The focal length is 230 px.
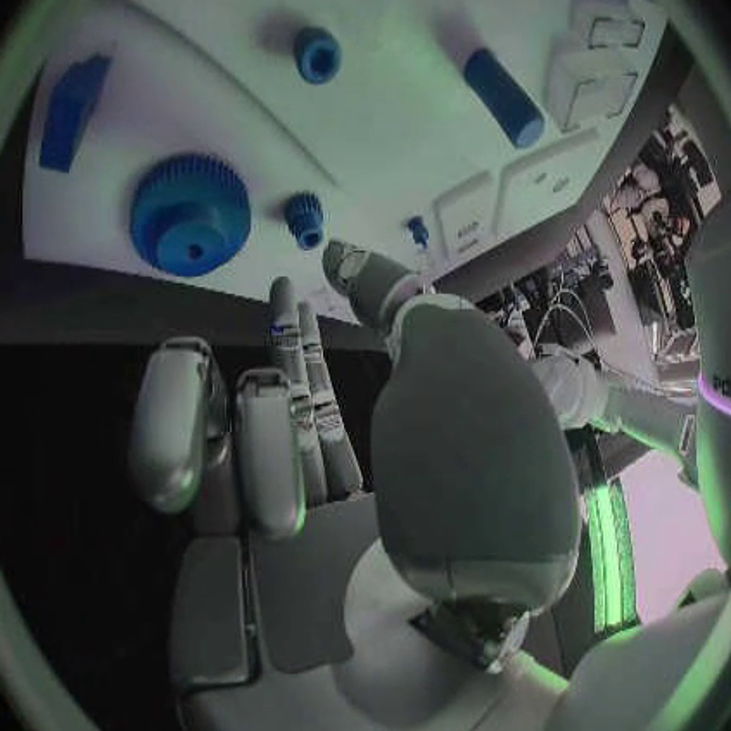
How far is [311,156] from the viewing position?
95 millimetres

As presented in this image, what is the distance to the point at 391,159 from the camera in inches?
4.57

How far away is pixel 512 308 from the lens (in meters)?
1.334

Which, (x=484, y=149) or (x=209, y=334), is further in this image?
(x=209, y=334)

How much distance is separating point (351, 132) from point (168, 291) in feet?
0.513

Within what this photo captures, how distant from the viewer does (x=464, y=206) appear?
0.171m

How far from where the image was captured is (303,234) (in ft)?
0.383

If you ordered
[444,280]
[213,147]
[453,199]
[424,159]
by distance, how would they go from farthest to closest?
[444,280]
[453,199]
[424,159]
[213,147]

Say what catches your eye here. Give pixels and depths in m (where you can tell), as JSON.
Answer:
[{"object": "small gear", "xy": [305, 215], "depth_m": 0.116}, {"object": "round blue peg", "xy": [317, 56]}, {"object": "blue cylinder", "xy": [503, 99]}, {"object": "large blue gear", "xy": [187, 211], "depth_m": 0.073}]

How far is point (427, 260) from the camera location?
0.863 ft

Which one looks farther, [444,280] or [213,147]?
[444,280]

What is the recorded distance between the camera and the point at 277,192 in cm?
10.9

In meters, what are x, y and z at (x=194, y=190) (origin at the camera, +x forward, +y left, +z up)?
(0.072, 0.072, 0.058)

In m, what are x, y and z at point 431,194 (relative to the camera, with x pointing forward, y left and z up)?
(0.158, -0.051, 0.106)

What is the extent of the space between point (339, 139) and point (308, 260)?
0.093 metres

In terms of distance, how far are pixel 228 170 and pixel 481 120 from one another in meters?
0.140

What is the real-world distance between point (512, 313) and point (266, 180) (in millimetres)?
1635

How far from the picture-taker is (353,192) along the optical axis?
130 millimetres
